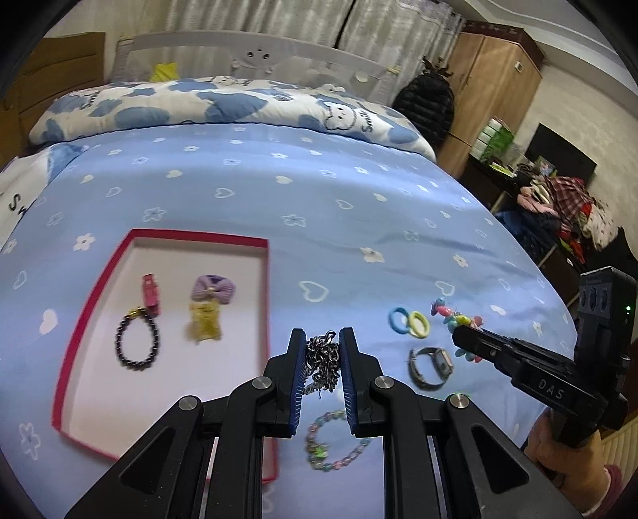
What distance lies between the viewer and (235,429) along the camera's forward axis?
0.056 m

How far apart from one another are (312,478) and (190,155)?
66.3 centimetres

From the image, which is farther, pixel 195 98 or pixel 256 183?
pixel 195 98

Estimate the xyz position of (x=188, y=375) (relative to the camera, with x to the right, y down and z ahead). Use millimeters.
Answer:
(-128, 97, 194)

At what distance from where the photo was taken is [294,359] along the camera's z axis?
0.095 m

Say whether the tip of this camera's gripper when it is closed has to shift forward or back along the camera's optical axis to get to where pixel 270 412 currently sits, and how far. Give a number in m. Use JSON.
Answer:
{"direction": "back", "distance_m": 0.062}

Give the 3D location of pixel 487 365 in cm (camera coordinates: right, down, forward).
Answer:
(24.8, 13.8, 29.1)

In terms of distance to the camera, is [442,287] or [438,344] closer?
[438,344]

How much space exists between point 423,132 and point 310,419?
8.010ft

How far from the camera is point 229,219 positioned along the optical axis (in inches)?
14.80

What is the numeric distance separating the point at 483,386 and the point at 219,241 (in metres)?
0.423

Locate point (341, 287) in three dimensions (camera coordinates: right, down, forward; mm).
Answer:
(26, 19, 340)

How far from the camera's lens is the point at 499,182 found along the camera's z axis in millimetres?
1508

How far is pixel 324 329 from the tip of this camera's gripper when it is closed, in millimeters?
154

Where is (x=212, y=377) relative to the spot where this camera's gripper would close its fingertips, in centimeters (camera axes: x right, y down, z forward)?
(-10.5, 6.4, 7.2)

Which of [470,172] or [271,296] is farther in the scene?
[470,172]

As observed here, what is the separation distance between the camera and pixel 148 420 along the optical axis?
14.7 cm

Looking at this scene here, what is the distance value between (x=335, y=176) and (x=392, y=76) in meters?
1.386

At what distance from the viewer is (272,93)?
32.37 inches

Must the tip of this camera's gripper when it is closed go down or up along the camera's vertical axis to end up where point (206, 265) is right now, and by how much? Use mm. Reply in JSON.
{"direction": "up", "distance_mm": 45}

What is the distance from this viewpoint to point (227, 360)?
22.0cm

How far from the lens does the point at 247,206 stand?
41.3 cm

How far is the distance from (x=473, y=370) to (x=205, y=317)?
1.145ft

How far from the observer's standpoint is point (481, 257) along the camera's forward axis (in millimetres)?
549

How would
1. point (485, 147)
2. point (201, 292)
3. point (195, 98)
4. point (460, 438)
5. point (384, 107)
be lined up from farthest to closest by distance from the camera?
point (485, 147)
point (384, 107)
point (195, 98)
point (201, 292)
point (460, 438)

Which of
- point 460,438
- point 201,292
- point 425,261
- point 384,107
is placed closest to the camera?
point 460,438

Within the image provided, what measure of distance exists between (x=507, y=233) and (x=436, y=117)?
165.5cm
